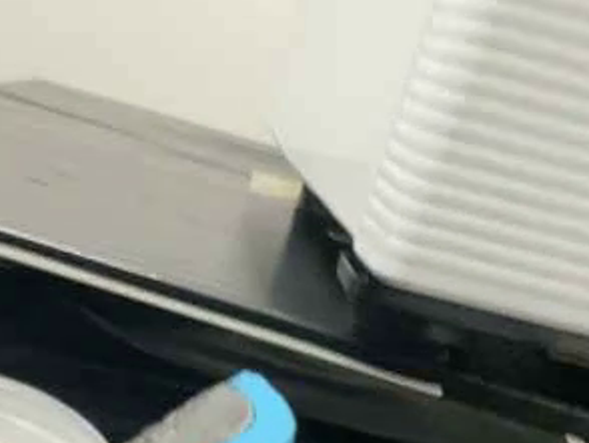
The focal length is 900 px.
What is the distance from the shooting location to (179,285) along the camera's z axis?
0.401 meters

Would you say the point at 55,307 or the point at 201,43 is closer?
the point at 55,307

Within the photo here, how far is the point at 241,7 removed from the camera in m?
1.106

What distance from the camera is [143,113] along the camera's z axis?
3.417 feet

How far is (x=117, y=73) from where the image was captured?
1132mm

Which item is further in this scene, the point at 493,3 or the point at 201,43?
the point at 201,43

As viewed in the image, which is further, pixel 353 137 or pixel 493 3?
pixel 353 137

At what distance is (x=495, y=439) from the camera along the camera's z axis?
790mm

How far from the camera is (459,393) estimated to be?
39.6 centimetres

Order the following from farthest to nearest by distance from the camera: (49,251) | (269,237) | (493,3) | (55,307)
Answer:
(55,307) > (269,237) > (49,251) > (493,3)

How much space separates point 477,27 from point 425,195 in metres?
0.056

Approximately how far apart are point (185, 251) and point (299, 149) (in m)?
0.127

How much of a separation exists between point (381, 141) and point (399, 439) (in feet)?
1.430

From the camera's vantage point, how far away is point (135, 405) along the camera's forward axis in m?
0.679

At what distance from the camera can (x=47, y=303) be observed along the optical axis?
79.8cm

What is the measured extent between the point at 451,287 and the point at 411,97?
0.069 m

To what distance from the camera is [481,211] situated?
1.054 feet

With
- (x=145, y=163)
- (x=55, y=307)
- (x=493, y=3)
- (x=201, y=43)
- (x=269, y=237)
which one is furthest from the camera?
(x=201, y=43)

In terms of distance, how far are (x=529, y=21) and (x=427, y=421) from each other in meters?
0.542

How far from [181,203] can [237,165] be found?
25.3 cm

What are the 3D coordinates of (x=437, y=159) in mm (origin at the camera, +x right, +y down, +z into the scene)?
(48, -20, 317)

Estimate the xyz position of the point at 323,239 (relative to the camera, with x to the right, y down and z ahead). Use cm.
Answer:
(1.9, 1.2, 59.6)

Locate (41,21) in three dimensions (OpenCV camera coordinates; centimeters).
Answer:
(-31.6, -25.1, 112.7)
